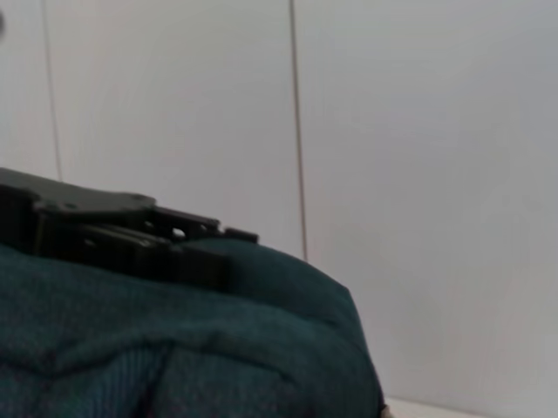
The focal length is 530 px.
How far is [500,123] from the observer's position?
39.9 cm

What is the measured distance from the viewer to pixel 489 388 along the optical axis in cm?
42.5

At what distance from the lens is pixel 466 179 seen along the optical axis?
41.6 centimetres

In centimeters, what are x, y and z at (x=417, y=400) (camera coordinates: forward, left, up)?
(45.8, -11.4, -16.3)

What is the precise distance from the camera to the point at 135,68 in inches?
23.12

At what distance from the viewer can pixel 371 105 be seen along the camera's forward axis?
17.65 inches

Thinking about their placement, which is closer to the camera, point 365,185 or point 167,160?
point 365,185

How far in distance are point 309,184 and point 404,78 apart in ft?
0.408

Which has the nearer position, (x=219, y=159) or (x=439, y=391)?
(x=439, y=391)

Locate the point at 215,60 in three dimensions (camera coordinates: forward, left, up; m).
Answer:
(0.529, 0.069, 0.151)

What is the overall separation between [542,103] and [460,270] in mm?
140

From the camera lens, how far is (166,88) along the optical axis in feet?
1.858

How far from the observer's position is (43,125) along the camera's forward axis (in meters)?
0.683

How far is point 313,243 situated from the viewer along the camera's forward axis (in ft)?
1.616

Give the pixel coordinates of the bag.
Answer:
[174, 348]

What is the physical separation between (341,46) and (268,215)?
0.559 ft

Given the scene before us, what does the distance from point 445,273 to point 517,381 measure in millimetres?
97

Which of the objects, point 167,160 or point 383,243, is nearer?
point 383,243
